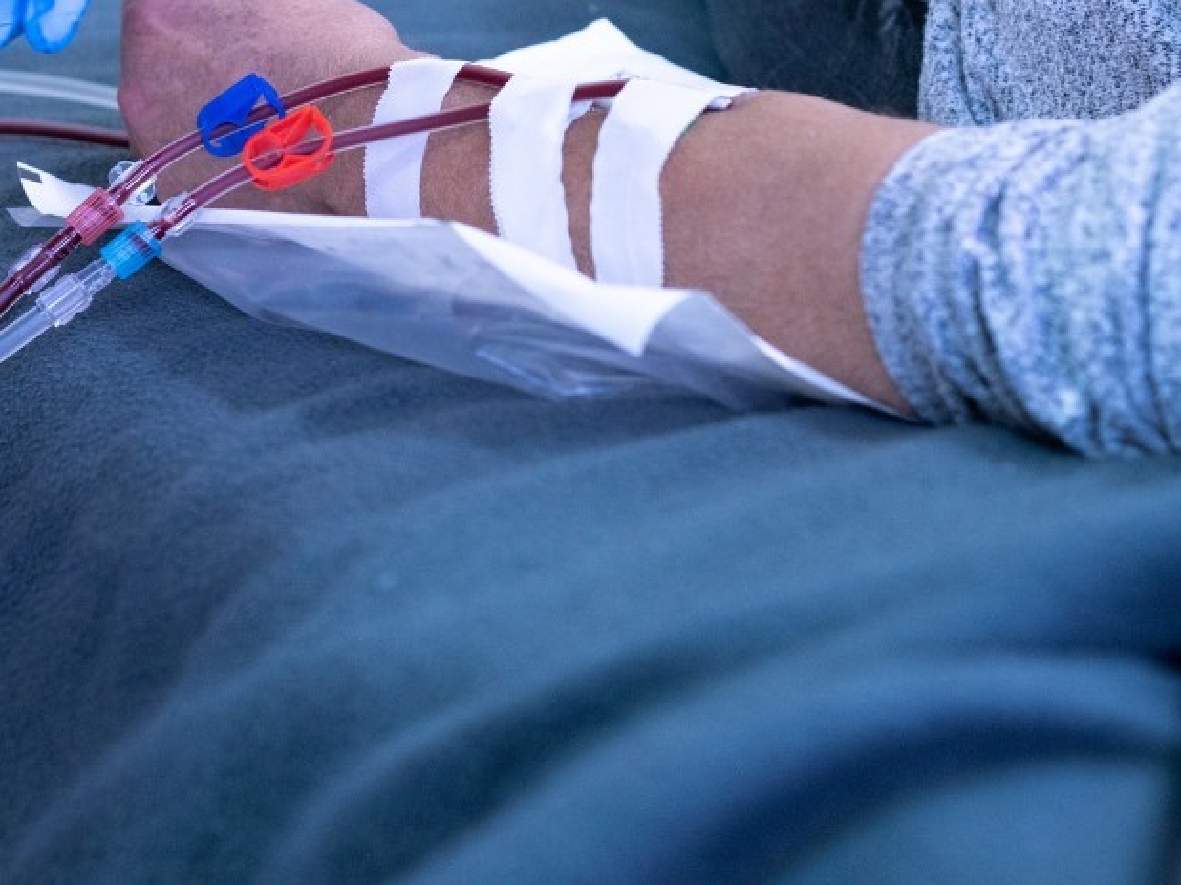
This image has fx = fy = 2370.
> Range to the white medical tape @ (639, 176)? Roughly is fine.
71 centimeters
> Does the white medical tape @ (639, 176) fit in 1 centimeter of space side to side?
no
